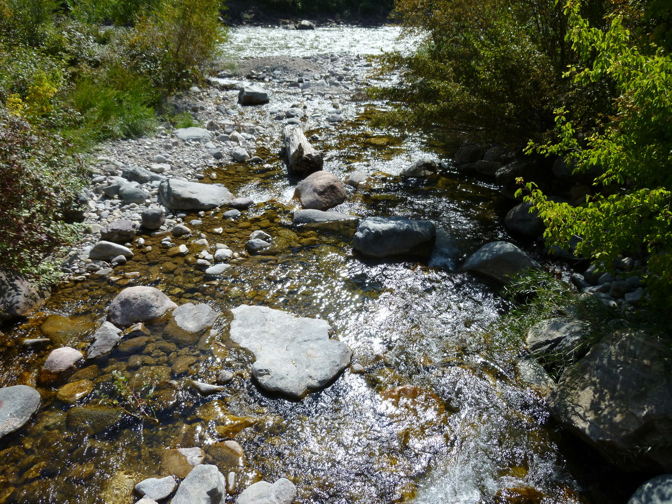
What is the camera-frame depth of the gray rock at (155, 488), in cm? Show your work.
Edges: (134, 490), (176, 484)
Physical span across the line of sight ≈ 30.4 cm
Span in pixels = sqrt((176 - 134)^2 + (490 - 484)^2) = 42 px
Focal length ≈ 490 px
Distance from the camera = focal length * physical span / span in pixels = 490 * 30.4 / 42 = 354.7 cm
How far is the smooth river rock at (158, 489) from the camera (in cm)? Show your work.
Edges: (134, 490), (176, 485)
Physical span across the line of sight ≈ 30.4 cm
Span in pixels = sqrt((176 - 134)^2 + (490 - 485)^2) = 42 px
Distance from the camera = focal length * physical span / span in pixels = 490 * 30.4 / 42 = 354.7 cm
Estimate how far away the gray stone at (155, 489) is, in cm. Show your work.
Edges: (134, 490), (176, 485)
Physical span across the line of sight ≈ 30.4 cm
Span in pixels = sqrt((176 - 134)^2 + (490 - 485)^2) = 42 px
Distance from the camera = focal length * physical span / span in pixels = 490 * 30.4 / 42 = 354.7 cm
